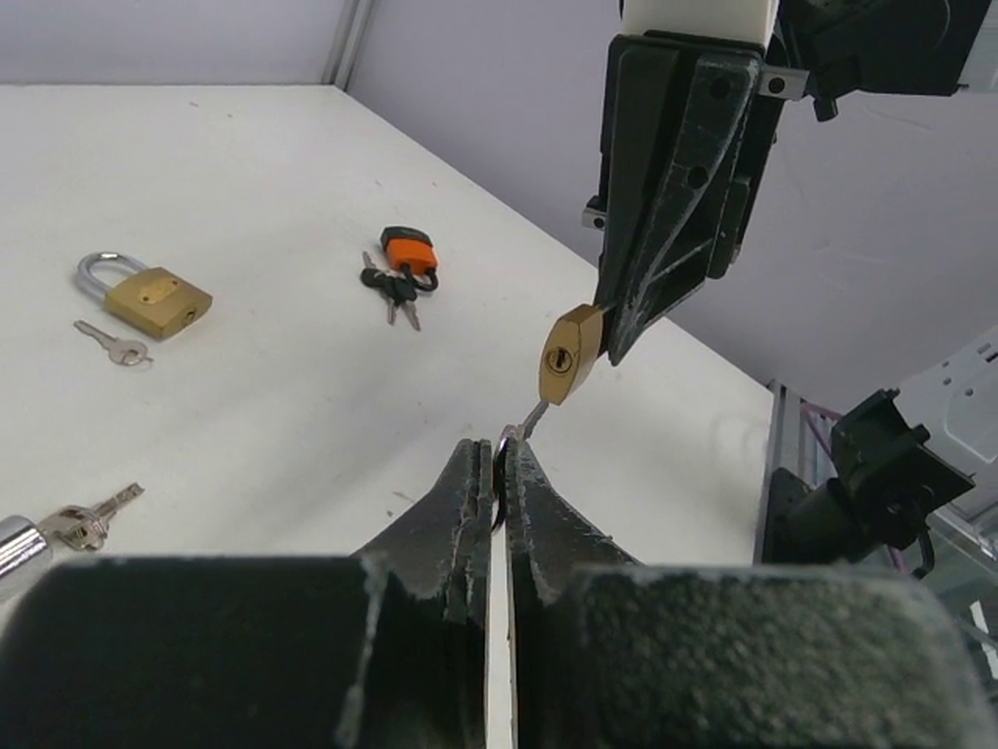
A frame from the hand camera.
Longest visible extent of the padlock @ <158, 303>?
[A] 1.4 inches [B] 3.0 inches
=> [B]
